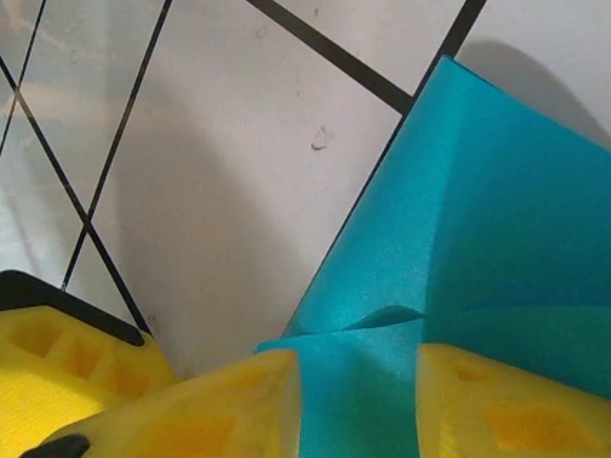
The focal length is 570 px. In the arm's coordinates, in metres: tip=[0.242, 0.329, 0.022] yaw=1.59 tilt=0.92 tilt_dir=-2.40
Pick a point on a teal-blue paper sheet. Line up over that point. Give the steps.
Teal-blue paper sheet: pixel (503, 240)
Going straight down, the gripper lands at: (376, 372)
Error right in the image: about 0.024 m
Error up in the image: about 0.022 m
Image right, in the arm's axes = (cos(yaw), sin(yaw)) = (cos(1.59), sin(1.59)) = (-0.019, 1.000)
Image up, in the arm's axes = (-sin(yaw), cos(yaw)) = (-1.000, -0.019)
Move = error right * image right + error up * image up = 0.024 * (-0.019, 1.000) + 0.022 * (-1.000, -0.019) = (-0.022, 0.024) m
Goal = tip + move = (0.242, 0.329) + (-0.022, 0.024) = (0.220, 0.353) m
Distance to move = sqrt((-0.022)^2 + 0.024^2) = 0.033 m
Lined up before the move (within 0.02 m)? 0.033 >= 0.02, so no
